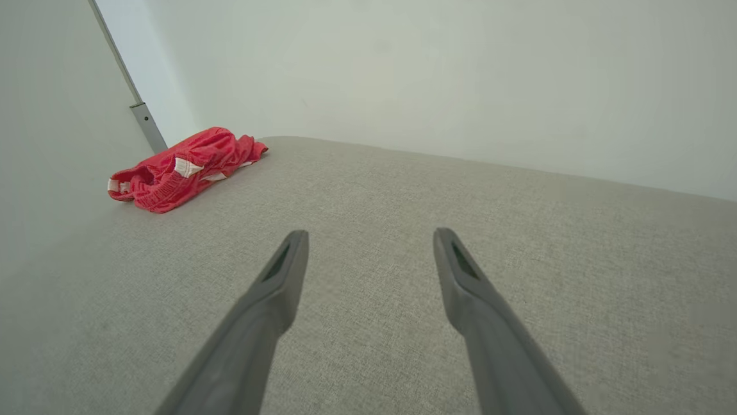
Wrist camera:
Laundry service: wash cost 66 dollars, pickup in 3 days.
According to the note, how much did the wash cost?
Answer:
66 dollars
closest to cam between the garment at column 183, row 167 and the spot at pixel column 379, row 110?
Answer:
garment at column 183, row 167
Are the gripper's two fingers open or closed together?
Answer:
open
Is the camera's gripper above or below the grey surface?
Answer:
above
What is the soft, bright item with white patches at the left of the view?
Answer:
a piece of red fabric
